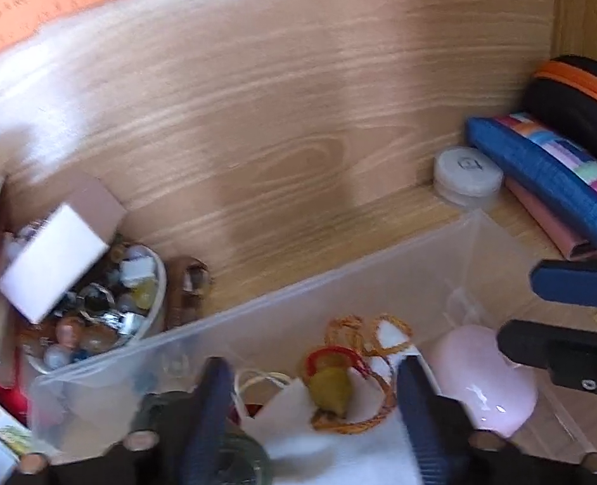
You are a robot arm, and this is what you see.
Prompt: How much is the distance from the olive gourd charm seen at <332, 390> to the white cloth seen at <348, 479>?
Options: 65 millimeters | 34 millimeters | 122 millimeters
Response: 34 millimeters

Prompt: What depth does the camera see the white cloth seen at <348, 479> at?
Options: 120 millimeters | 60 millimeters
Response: 120 millimeters

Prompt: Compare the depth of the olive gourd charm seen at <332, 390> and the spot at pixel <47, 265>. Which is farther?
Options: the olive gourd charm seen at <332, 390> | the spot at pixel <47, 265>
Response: the spot at pixel <47, 265>

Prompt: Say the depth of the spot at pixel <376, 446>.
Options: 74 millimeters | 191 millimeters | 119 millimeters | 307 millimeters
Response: 119 millimeters

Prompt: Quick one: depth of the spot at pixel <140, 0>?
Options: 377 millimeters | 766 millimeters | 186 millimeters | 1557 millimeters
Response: 186 millimeters

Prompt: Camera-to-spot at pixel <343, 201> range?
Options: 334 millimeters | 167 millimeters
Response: 334 millimeters

